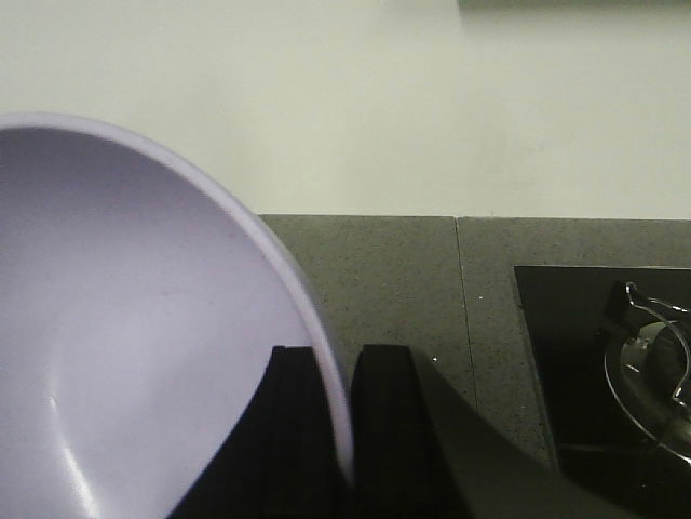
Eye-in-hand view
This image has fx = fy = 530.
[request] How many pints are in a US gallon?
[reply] There are eight pints in a US gallon.
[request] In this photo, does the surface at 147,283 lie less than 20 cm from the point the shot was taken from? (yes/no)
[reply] Yes.
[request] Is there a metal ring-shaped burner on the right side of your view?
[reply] Yes, there is
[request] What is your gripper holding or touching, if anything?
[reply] A pale purple bowl
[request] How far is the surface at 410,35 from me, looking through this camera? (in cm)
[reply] Around 59.2 cm.
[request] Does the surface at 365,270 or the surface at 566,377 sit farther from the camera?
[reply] The surface at 365,270.
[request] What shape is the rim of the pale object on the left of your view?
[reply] Its rim is curved, like part of a circle.
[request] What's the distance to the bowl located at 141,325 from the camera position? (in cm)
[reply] Around 16.1 cm.
